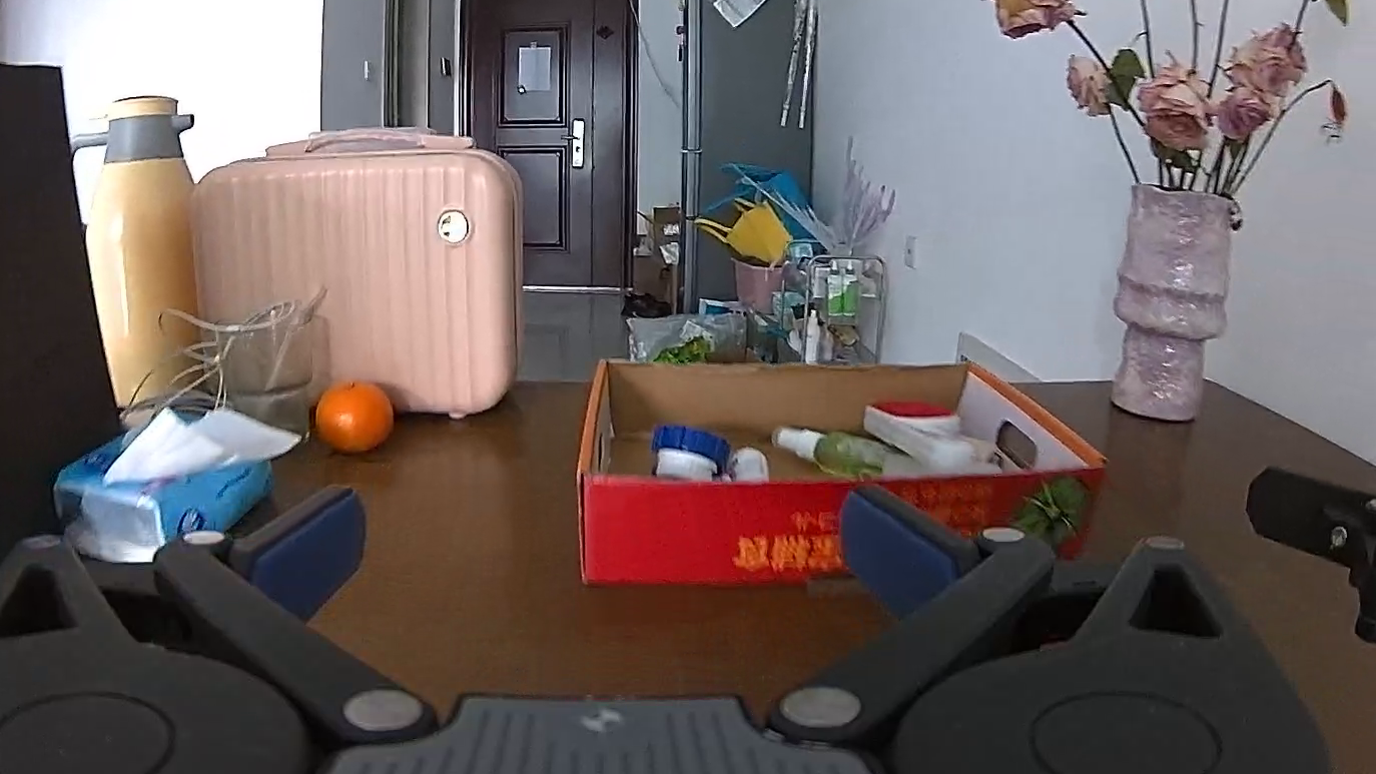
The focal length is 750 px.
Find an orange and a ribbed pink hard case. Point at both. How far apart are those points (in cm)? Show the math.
Orange: at (356, 411), depth ~ 57.9 cm
Ribbed pink hard case: at (400, 221), depth ~ 61.9 cm
Difference across the image ~ 15.9 cm
Depth difference = 61.9 - 57.9 = 4.0 cm
Total distance = sqrt(difference across the image**2 + depth difference**2) = sqrt(15.9**2 + 4.0**2) = 16.4 cm
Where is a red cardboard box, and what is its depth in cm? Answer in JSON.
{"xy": [645, 528], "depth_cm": 40.4}
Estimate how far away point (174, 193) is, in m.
0.653
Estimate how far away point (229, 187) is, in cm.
60.8
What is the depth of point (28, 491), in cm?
35.9
